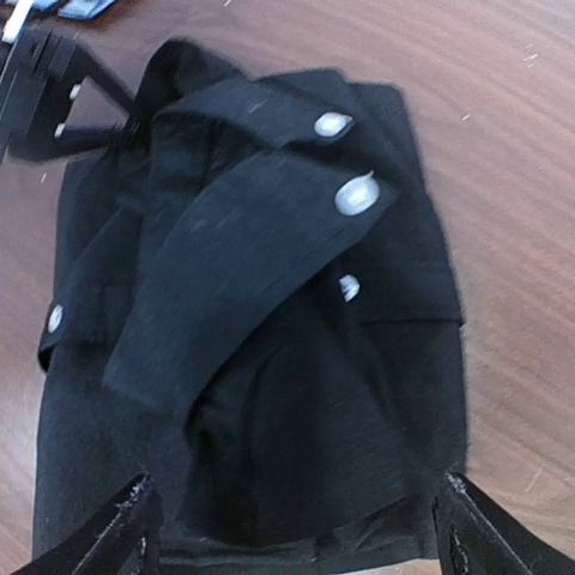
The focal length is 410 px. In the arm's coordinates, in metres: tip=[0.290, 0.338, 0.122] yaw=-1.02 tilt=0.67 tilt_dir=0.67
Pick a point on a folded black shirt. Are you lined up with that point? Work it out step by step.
Folded black shirt: pixel (262, 361)
Going straight down, the gripper lands at: (312, 462)
Offset right in the image ≈ -0.019 m
Offset up in the image ≈ 0.041 m
Image right, in the arm's axes = (cos(yaw), sin(yaw)) = (cos(-1.02), sin(-1.02)) = (0.523, -0.852)
Image up, in the arm's axes = (-sin(yaw), cos(yaw)) = (0.852, 0.523)
Move = offset right * image right + offset up * image up = -0.019 * (0.523, -0.852) + 0.041 * (0.852, 0.523) = (0.025, 0.038) m
Goal = tip + move = (0.290, 0.338) + (0.025, 0.038) = (0.315, 0.376) m
Length of the move = sqrt(0.025^2 + 0.038^2) = 0.045 m
Lined up (within 0.02 m)? 0.045 >= 0.02, so no
